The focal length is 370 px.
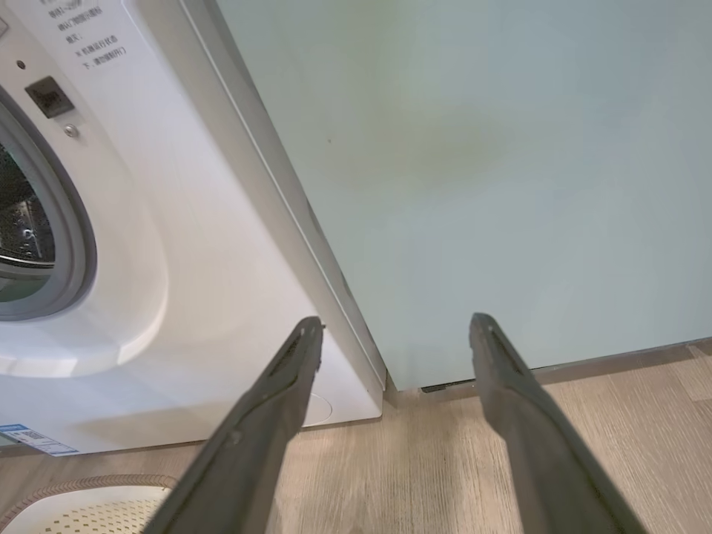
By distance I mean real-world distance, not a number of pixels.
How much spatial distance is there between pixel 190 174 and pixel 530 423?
259mm

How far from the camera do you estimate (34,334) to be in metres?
0.434

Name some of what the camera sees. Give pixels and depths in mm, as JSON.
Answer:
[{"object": "washing machine", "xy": [200, 245], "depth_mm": 302}, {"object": "pale teal cabinet", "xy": [549, 170], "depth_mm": 250}]

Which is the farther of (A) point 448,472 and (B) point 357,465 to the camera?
(B) point 357,465

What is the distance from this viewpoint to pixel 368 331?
1.316 ft

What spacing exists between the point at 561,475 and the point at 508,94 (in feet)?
0.738

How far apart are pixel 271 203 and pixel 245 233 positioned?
32 mm

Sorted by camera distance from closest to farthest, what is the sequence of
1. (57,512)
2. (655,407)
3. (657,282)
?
(657,282) < (655,407) < (57,512)

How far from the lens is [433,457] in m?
0.462

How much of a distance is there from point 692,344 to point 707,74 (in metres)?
0.424

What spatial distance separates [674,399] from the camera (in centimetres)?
41.2

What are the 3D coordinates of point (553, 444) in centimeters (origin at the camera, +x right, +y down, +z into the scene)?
(3.6, 3.2, 6.2)

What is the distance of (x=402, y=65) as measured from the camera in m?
0.212

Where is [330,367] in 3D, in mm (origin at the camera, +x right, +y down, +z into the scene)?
(-28, 115, 416)

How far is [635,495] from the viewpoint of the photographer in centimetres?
35.8

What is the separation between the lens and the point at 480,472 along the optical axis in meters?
0.430

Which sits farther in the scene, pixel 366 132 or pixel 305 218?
pixel 305 218

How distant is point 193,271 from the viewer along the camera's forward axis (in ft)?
1.057
